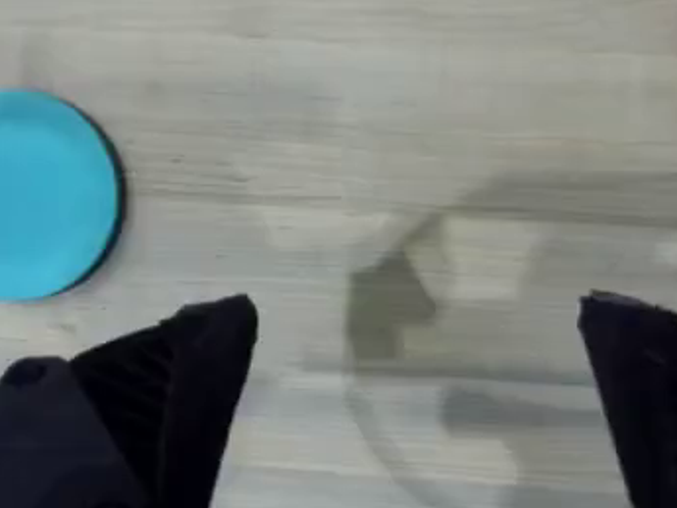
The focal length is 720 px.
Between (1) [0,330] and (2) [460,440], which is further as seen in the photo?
(1) [0,330]

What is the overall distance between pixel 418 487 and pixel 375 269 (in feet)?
0.401

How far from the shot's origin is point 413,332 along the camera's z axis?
388mm

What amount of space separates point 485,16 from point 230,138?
5.98 inches

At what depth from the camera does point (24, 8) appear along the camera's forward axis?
415 millimetres

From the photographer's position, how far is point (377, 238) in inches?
15.32

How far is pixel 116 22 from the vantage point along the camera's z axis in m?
0.408

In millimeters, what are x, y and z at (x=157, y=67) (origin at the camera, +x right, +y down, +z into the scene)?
(-97, -102, 405)

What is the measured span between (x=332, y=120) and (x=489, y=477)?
0.212 metres

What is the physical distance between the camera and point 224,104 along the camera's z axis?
400 millimetres

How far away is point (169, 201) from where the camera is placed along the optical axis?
1.333 feet

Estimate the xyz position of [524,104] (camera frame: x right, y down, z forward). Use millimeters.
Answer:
(99, -79, 375)

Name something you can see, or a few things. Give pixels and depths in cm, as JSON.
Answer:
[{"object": "turquoise plate", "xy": [18, 191], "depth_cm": 41.5}]

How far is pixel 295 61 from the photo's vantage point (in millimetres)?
393

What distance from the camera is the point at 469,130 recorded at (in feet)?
1.245

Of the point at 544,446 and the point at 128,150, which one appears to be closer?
the point at 544,446

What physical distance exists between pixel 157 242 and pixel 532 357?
21.5 cm
